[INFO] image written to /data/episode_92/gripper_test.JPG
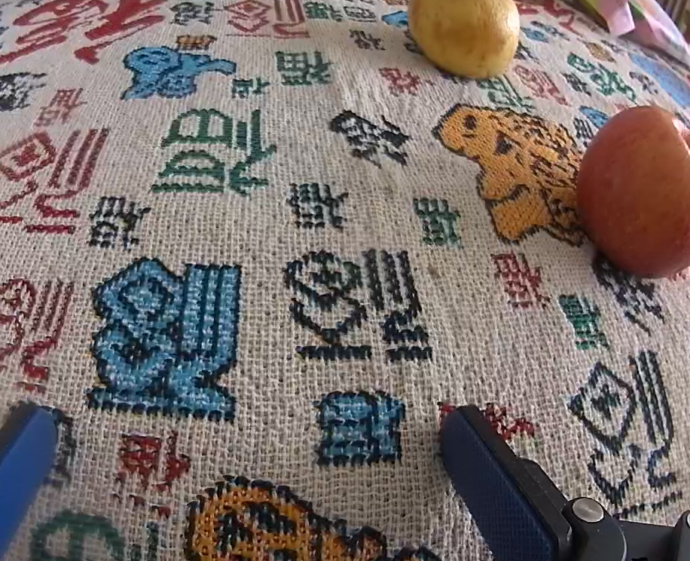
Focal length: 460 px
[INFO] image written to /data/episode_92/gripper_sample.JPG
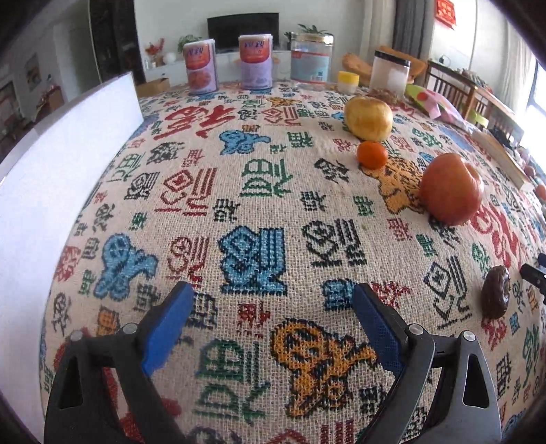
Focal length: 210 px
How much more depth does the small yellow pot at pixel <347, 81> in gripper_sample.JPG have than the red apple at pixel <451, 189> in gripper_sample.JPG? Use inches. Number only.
8.7

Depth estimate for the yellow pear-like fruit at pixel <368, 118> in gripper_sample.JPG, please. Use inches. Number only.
8.2

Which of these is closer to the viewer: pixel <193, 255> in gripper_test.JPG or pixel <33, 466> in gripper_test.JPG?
pixel <33, 466> in gripper_test.JPG

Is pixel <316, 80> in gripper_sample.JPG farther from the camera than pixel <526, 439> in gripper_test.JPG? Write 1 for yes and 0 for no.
1

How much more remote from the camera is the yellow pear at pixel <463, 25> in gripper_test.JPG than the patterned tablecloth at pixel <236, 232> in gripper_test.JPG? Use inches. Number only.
2.4

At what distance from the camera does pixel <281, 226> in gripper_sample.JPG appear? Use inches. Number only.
6.0

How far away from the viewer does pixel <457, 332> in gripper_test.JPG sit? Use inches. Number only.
5.4

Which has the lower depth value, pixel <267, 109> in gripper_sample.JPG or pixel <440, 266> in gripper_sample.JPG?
pixel <440, 266> in gripper_sample.JPG

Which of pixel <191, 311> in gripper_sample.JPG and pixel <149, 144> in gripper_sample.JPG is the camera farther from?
pixel <149, 144> in gripper_sample.JPG

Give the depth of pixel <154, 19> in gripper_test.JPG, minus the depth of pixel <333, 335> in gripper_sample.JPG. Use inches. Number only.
5.4

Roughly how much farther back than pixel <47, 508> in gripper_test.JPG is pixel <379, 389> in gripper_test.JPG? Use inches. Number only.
1.4

